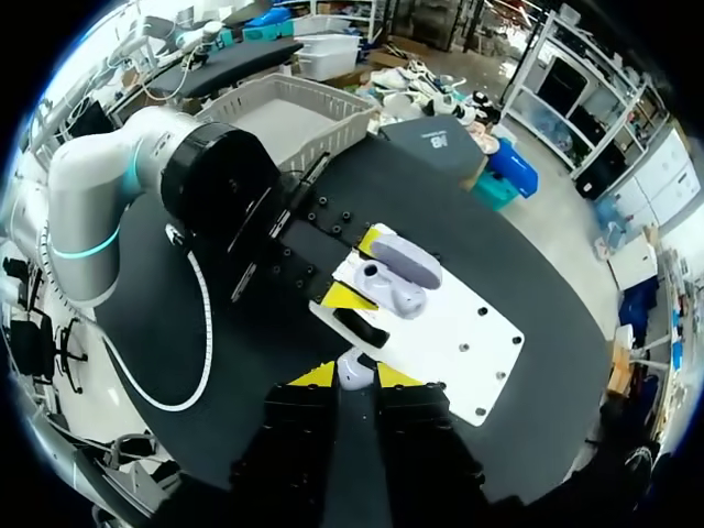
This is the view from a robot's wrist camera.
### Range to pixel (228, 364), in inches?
around 10.3 in

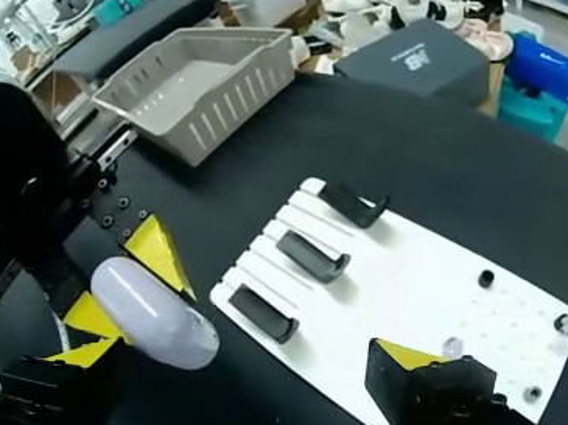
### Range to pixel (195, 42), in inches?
around 23.5 in

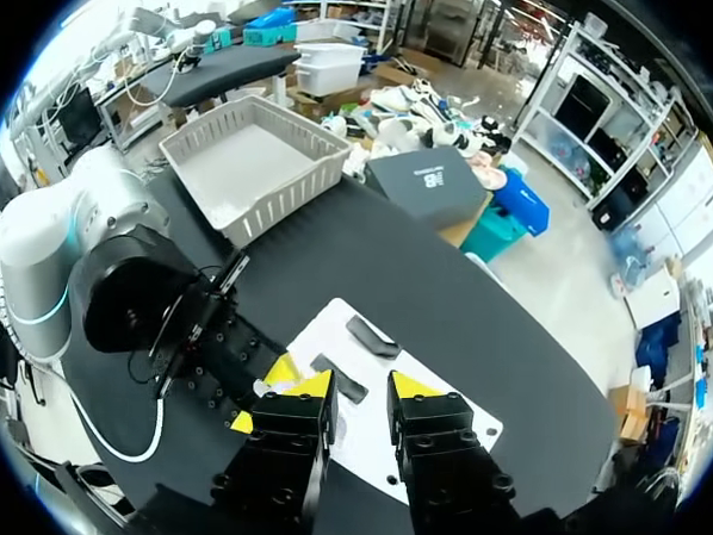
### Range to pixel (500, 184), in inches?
around 32.8 in

